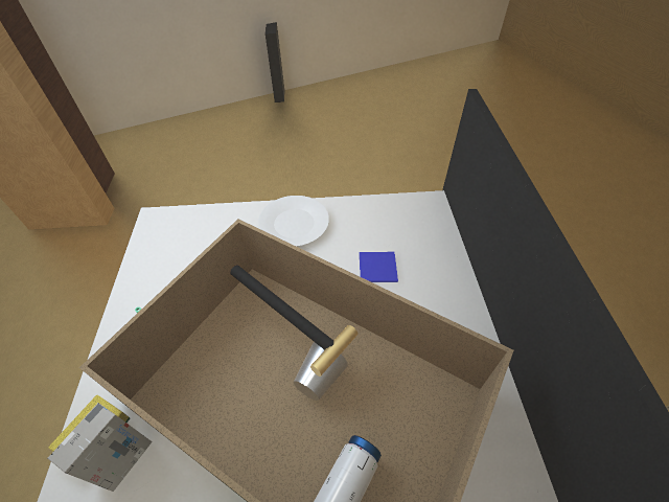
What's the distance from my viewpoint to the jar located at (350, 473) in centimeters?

around 63.7 cm

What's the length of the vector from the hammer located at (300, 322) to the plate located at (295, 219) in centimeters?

around 40.5 cm

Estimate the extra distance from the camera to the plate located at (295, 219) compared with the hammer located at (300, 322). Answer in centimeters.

around 33.3 cm

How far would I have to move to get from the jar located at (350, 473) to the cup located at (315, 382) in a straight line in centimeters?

around 16.0 cm

